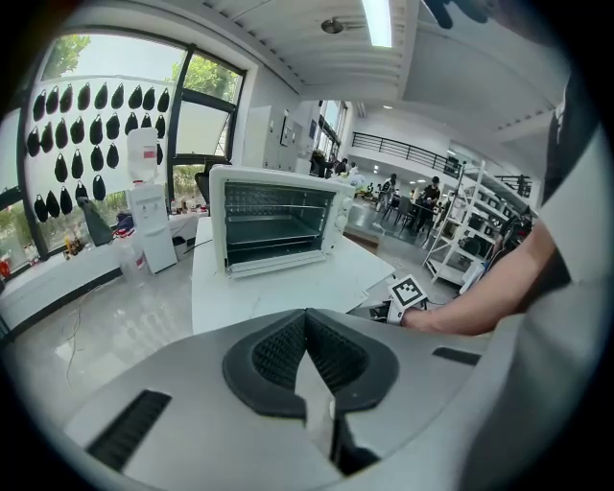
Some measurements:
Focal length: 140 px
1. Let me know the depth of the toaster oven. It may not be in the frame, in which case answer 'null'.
Measured from the camera, the toaster oven is 0.6 metres away.
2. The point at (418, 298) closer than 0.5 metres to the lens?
yes
